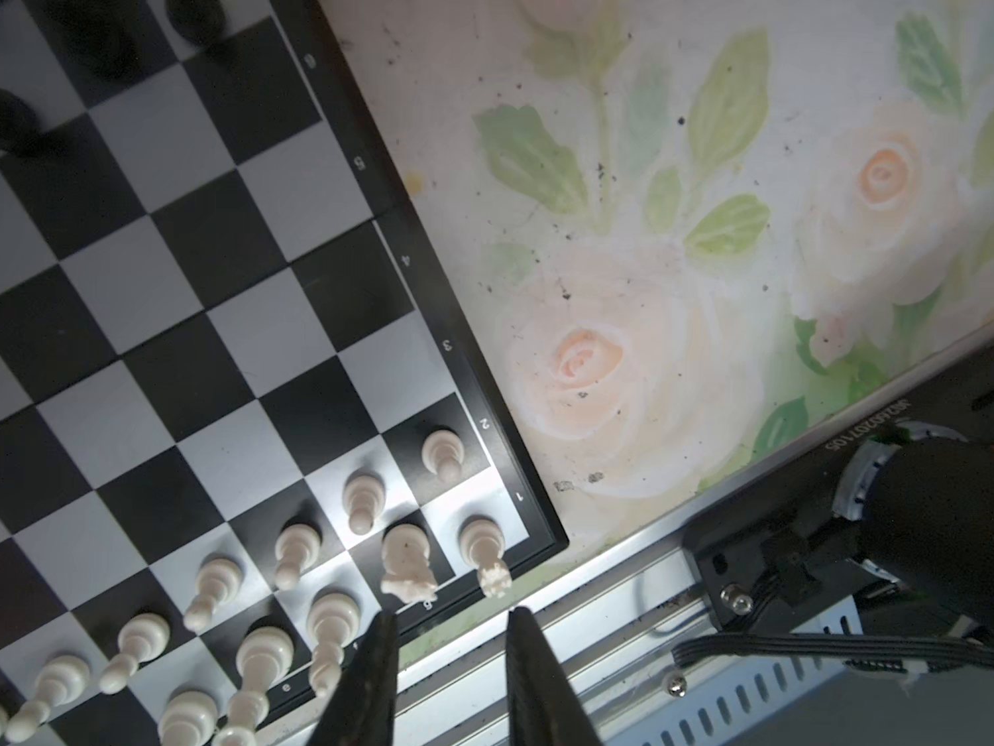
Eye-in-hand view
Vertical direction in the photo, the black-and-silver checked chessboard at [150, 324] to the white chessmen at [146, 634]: down.
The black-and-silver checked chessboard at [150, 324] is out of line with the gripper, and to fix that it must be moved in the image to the right.
